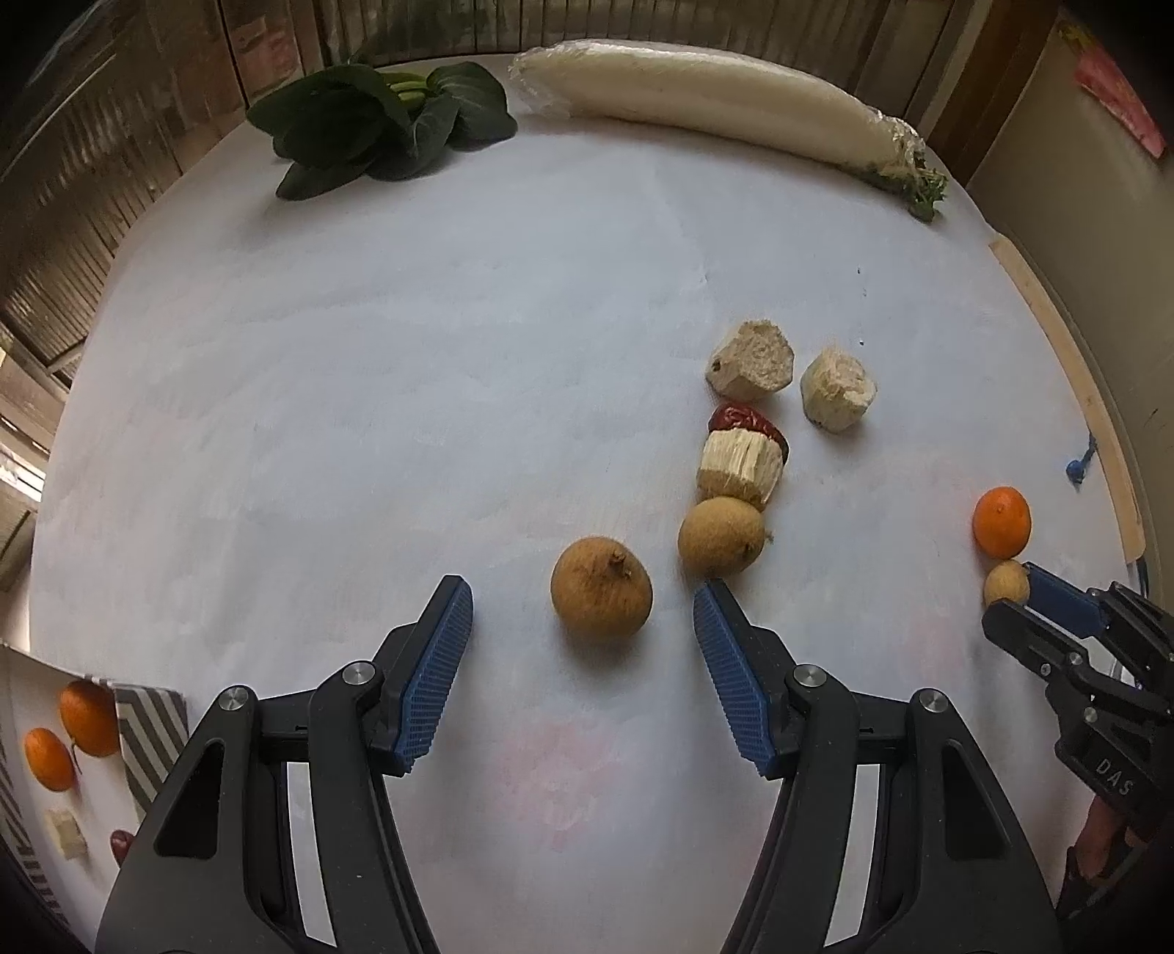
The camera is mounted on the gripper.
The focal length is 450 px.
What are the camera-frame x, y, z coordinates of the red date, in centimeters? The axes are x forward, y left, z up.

(13.6, -5.2, 1.8)

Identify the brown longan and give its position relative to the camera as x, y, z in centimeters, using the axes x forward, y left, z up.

(10.8, -0.5, -2.9)

